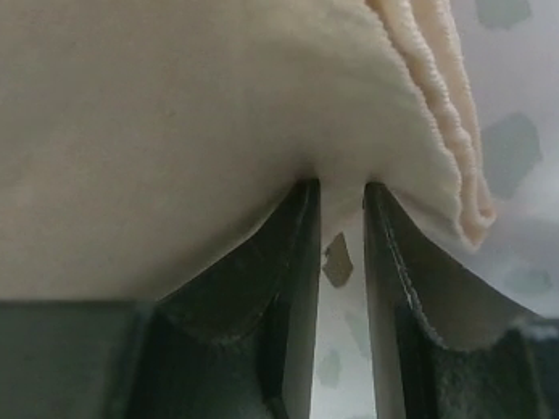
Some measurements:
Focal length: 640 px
Operator: In this image, how far are the gripper's fingertips from the cloth at (124, 4)? Report lengths in inches. No need to be exact.
Robot: The gap is 3 inches.
